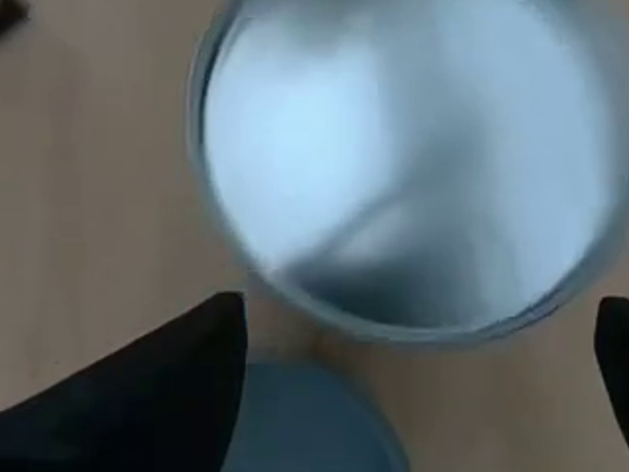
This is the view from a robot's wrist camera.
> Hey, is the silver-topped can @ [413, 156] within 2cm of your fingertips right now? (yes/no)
no
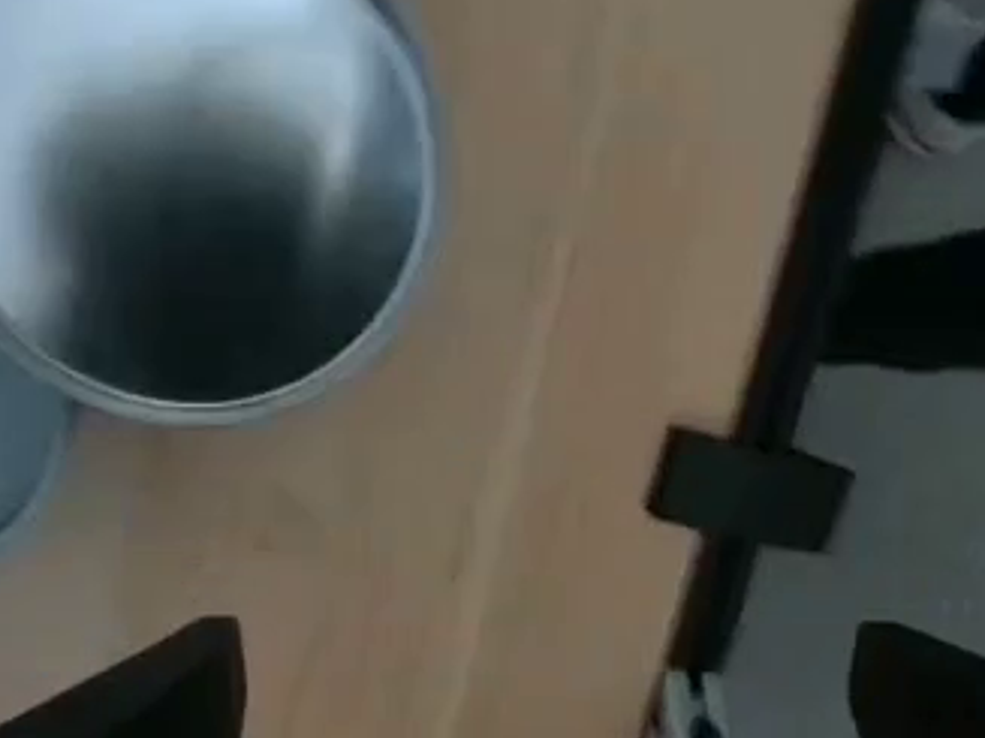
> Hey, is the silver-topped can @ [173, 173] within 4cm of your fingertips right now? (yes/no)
no
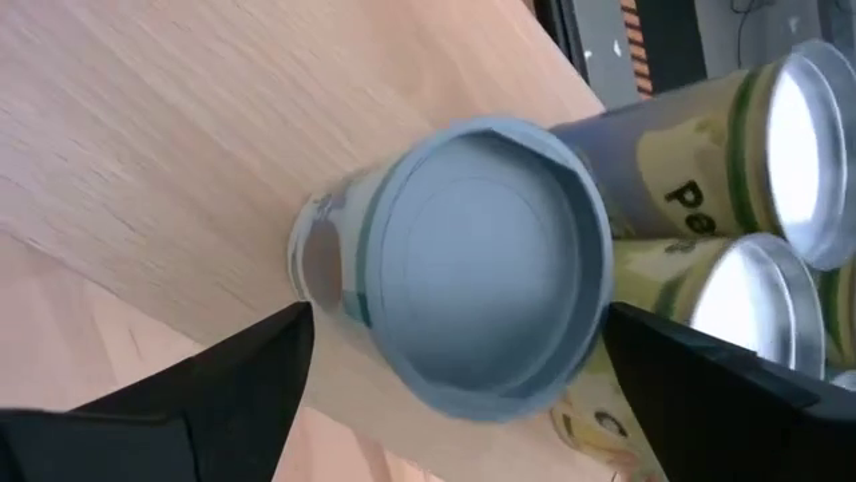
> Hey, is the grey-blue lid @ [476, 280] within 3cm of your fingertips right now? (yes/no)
yes
